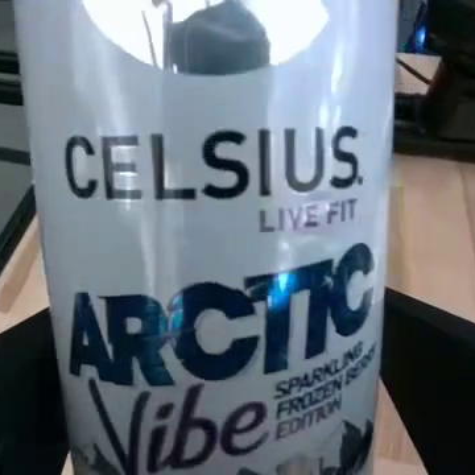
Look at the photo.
Input: Give me the side offset to the Arctic Vibe can near (x=209, y=104), measured from the fingertips. In mm, please. Return JSON. Positive means left.
Output: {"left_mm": 10}
Input: I'd like the distance from the camera to the Arctic Vibe can near (x=209, y=104). In mm, please. Return JSON.
Output: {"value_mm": 55}
Input: Looking at the wrist camera feed, what's the up/down separation between the Arctic Vibe can near (x=209, y=104) and the gripper's pointing line? In mm, please. Return JSON. Use signs: + is up.
Output: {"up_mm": 52}
